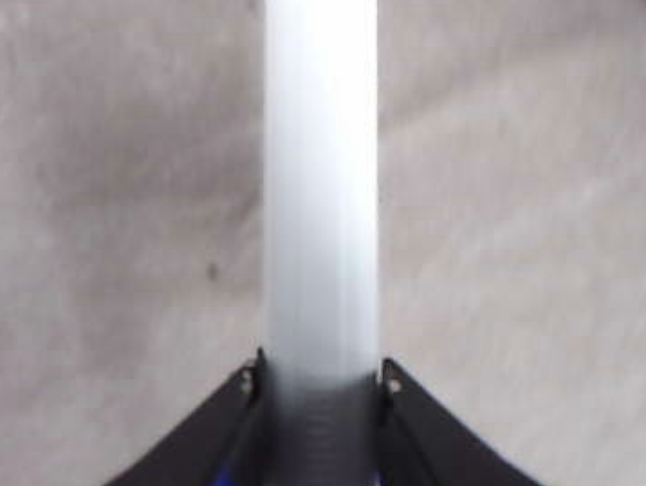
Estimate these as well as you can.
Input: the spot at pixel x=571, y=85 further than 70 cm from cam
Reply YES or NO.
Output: NO
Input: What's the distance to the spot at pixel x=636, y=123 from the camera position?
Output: roughly 35.1 cm
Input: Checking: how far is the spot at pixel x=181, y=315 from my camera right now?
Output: roughly 31.1 cm
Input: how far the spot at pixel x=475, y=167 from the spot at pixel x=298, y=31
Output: roughly 23.3 cm
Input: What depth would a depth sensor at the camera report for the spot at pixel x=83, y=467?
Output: roughly 29.4 cm
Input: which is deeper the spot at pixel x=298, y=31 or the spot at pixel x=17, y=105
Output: the spot at pixel x=17, y=105
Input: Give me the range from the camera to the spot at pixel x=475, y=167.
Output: roughly 33.9 cm
